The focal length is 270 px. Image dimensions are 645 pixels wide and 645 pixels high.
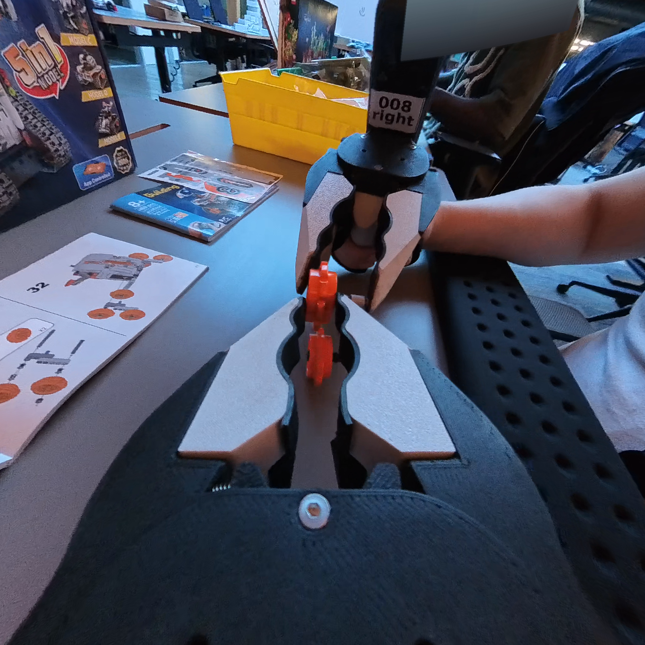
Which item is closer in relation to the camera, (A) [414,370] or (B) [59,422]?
(A) [414,370]

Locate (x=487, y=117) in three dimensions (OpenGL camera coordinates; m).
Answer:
(0.506, 0.630, -0.831)

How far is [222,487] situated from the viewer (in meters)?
0.06

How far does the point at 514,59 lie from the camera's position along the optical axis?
2.528ft

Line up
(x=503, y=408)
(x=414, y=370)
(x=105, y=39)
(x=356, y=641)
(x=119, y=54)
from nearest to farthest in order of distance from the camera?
1. (x=356, y=641)
2. (x=414, y=370)
3. (x=503, y=408)
4. (x=105, y=39)
5. (x=119, y=54)

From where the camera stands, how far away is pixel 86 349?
0.594 ft

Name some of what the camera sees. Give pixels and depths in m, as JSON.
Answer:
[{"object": "yellow bin", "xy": [293, 115], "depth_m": 0.463}, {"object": "open instruction booklet", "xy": [87, 296], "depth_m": 0.215}, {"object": "black perforated panel", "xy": [506, 349], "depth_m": 0.223}, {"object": "dark table", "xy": [244, 261], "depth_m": 0.282}, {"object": "toy box", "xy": [52, 104], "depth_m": 0.260}]

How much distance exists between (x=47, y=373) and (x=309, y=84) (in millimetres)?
688

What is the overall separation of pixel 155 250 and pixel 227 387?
0.25 metres

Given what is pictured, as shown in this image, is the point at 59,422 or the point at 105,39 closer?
the point at 59,422

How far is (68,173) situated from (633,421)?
57.2cm

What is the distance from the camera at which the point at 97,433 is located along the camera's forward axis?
0.501 ft

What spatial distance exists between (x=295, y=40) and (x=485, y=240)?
3.393 feet

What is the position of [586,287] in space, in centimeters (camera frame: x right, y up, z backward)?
(164.3, 21.7, -168.7)

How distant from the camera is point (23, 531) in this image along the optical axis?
12.1 cm

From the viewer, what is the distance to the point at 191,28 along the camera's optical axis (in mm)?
2227

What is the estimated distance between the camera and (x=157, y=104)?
0.63 m

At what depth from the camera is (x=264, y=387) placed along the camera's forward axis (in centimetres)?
8.1
